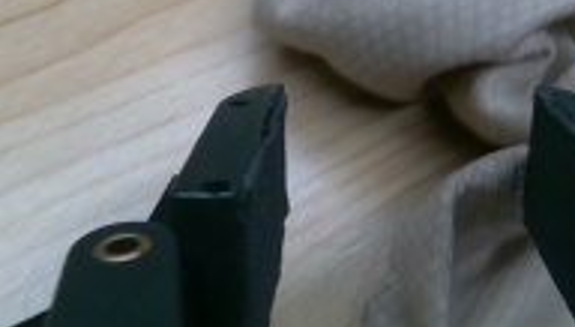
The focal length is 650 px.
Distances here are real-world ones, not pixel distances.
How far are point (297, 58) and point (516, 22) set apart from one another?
0.189ft

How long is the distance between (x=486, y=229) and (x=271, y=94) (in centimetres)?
4.3

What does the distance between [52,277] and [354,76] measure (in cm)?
7.1

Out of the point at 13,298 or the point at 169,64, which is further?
the point at 169,64

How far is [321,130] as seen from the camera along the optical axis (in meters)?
0.143

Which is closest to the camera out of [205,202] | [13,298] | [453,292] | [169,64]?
[205,202]

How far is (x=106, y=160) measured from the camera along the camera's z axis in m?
0.136

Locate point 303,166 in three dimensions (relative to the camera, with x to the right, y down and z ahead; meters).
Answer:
(0.004, 0.000, 0.139)

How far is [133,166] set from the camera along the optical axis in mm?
136

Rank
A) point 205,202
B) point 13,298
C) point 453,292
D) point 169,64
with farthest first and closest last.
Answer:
point 169,64 > point 13,298 > point 453,292 > point 205,202

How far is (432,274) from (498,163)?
0.023m

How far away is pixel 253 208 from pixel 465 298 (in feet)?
0.141

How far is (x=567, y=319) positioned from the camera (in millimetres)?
101

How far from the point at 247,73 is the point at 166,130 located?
0.074 feet

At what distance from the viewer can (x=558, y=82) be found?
126 mm

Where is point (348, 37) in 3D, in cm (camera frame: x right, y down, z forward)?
(1.2, -2.4, 12.0)

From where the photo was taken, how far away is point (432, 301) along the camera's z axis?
3.77 inches

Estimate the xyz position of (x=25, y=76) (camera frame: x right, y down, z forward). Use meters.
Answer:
(-0.056, -0.019, 0.144)

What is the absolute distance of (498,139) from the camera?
0.120 meters

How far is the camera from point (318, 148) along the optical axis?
0.141 metres

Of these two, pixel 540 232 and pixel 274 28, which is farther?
pixel 274 28

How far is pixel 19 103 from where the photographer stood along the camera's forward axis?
0.141 meters

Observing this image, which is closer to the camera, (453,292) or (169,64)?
(453,292)
